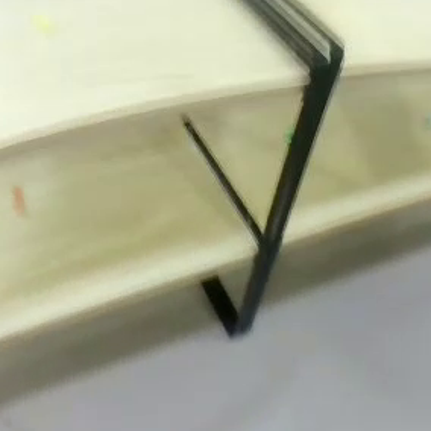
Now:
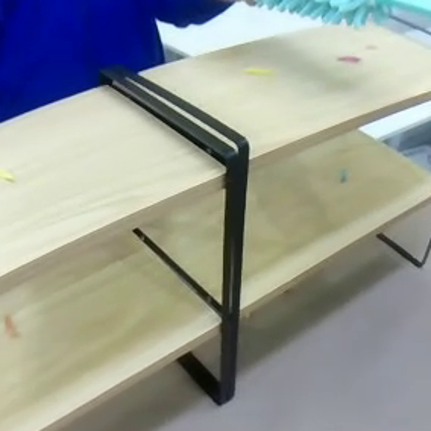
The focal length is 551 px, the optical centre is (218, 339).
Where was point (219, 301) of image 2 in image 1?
[260, 225]
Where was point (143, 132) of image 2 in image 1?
[220, 12]
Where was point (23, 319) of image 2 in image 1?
[36, 196]
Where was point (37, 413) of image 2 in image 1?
[27, 307]
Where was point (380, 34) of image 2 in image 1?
out of view
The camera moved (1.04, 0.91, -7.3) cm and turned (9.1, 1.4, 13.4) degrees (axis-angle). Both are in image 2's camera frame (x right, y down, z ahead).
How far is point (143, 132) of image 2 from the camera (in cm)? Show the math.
Same point in image 1: (220, 12)
Lens distortion: too large to triangulate
Depth by eye: about 44.4 cm
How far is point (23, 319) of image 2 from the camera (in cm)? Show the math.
Same point in image 1: (36, 196)
Lens distortion: too large to triangulate
Depth by eye: about 55.4 cm
